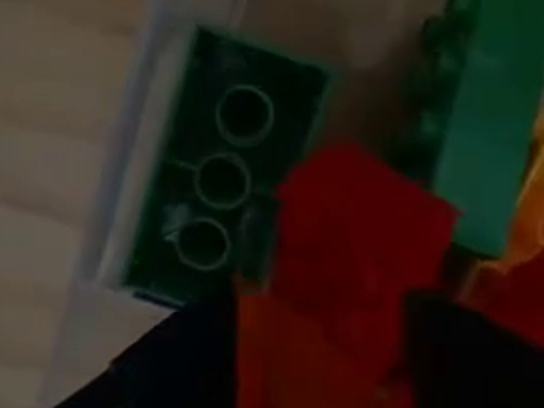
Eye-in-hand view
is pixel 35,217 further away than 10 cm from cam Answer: Yes
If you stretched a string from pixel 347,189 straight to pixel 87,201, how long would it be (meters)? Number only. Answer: 0.096
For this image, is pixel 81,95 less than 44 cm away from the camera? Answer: Yes
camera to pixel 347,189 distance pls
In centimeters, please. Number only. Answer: 13.4
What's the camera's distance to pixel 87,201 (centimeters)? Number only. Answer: 19.8
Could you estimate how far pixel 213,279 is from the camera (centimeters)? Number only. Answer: 15.3
